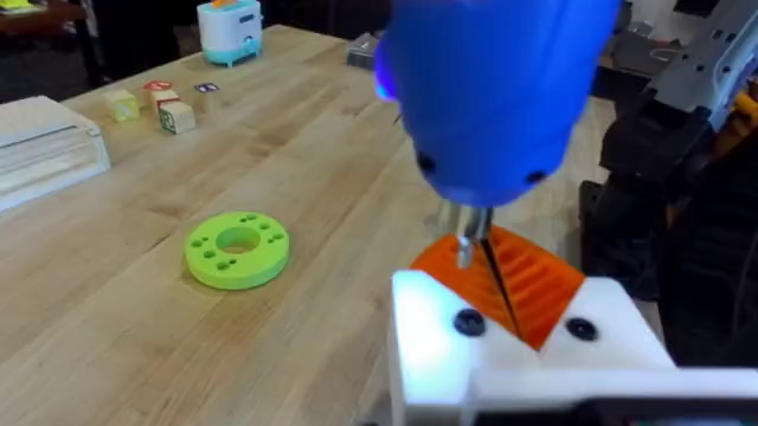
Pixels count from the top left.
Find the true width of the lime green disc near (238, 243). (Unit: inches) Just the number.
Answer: 3.4
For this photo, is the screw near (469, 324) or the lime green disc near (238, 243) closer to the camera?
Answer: screw
